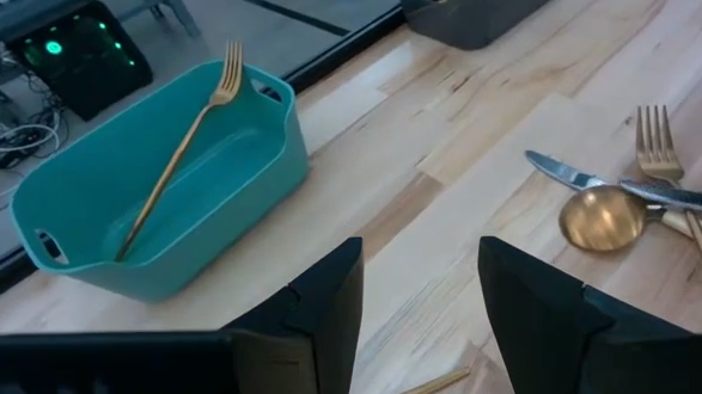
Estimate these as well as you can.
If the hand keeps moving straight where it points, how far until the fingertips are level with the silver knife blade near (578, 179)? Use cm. The silver knife blade near (578, 179): 18.5 centimetres.
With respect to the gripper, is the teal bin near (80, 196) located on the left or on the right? I'd say left.
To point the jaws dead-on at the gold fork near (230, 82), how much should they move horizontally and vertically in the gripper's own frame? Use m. The in-plane displacement from the gripper axis to the gold fork near (230, 82) amounts to 0.154 metres to the left and 0.025 metres up.
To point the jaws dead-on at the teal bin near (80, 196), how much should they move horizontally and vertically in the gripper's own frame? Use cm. In the gripper's frame, pointing the fingers straight at the teal bin near (80, 196) calls for a shift of 27.3 centimetres to the left and 6.4 centimetres down.
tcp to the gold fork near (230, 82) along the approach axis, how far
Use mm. Roughly 267 millimetres ahead of the tips.
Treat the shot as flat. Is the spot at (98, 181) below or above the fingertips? In the shot, the spot at (98, 181) is above the fingertips.
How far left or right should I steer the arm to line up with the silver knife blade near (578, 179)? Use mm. For the silver knife blade near (578, 179): 137 millimetres to the right.
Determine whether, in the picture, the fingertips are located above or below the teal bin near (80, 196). In the picture, the fingertips are below the teal bin near (80, 196).
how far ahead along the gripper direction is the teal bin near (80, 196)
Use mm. Close to 209 millimetres.
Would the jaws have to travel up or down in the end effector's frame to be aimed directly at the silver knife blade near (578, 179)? In the gripper's own frame, pointing straight at the silver knife blade near (578, 179) requires the gripper to move down.
